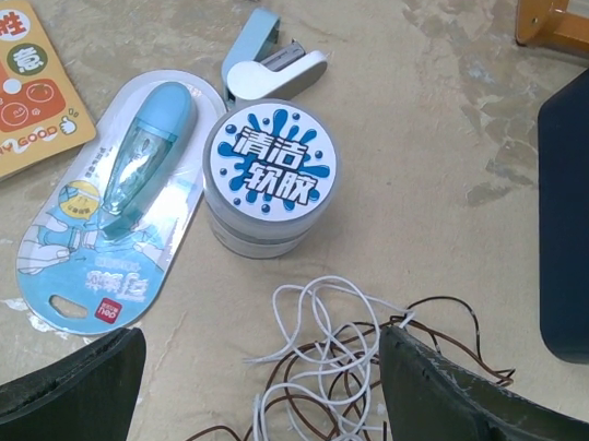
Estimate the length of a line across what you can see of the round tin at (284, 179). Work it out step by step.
Physical size ≈ 6.1 cm
Edges: (204, 179), (338, 179)
Apparent size = 338 - 204 = 134 px
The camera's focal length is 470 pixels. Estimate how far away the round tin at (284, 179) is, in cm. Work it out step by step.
Depth = focal length × physical size / apparent size = 470 × 6.1 / 134 = 21.4 cm
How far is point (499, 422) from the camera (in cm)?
7.5
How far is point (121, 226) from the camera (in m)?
0.261
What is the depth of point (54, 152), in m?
0.263
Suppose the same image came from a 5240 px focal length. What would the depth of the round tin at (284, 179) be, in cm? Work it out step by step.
Depth = focal length × physical size / apparent size = 5240 × 6.1 / 134 = 238.5 cm
